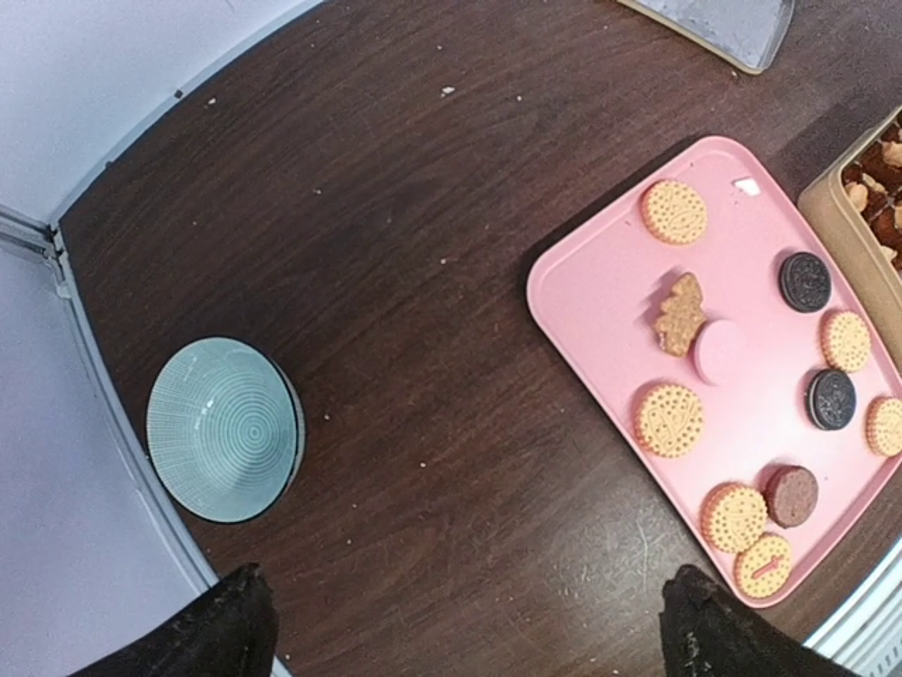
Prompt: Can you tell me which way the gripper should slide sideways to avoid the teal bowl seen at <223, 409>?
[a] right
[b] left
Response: a

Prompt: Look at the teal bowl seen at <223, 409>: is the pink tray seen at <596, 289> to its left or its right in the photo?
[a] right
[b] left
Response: a

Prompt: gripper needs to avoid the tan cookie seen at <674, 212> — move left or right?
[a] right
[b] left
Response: b

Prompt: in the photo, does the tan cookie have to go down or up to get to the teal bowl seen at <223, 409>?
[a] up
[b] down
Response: b

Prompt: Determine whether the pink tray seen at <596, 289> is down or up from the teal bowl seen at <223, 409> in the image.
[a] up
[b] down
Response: a

